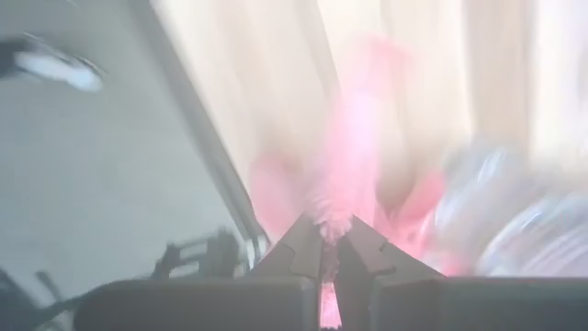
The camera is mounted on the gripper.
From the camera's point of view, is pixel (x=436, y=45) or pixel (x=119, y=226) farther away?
Pixel (x=119, y=226).
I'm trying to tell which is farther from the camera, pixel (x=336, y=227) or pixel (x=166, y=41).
Pixel (x=166, y=41).
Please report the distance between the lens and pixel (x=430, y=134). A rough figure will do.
9 inches.
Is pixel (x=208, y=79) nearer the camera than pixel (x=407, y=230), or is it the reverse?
Pixel (x=208, y=79).
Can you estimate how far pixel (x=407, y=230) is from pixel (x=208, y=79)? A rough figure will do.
8 inches.
